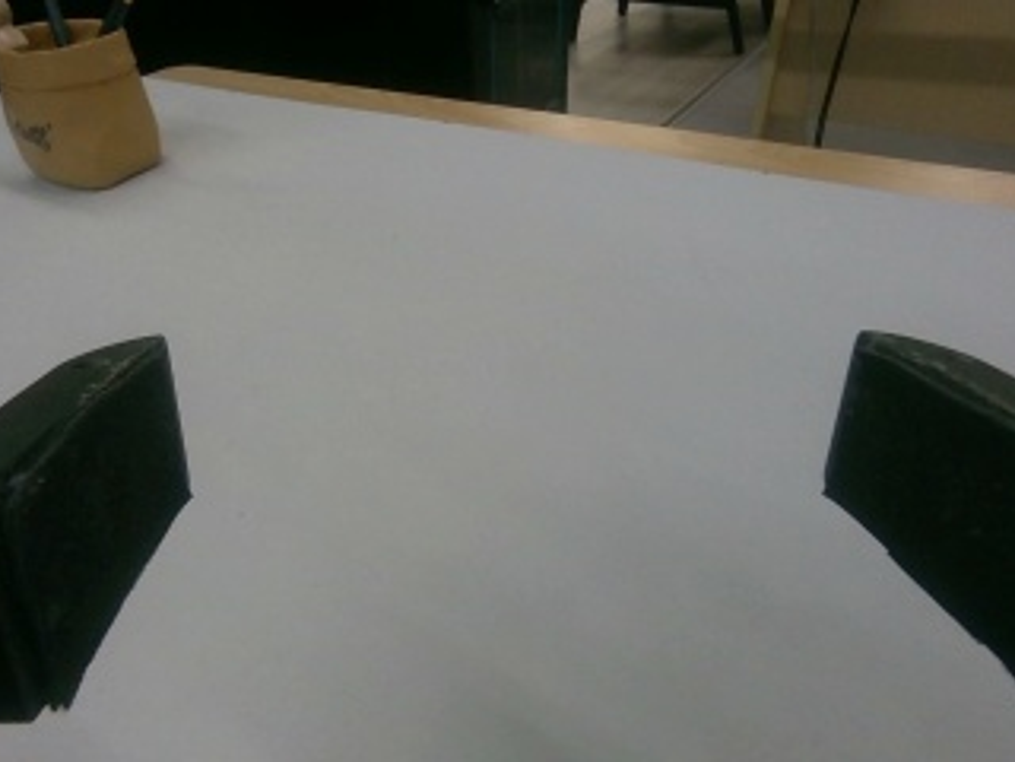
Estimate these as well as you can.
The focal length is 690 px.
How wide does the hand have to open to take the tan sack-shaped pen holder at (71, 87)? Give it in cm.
roughly 7.5 centimeters

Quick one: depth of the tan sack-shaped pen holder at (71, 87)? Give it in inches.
I'd say 14.5 inches.

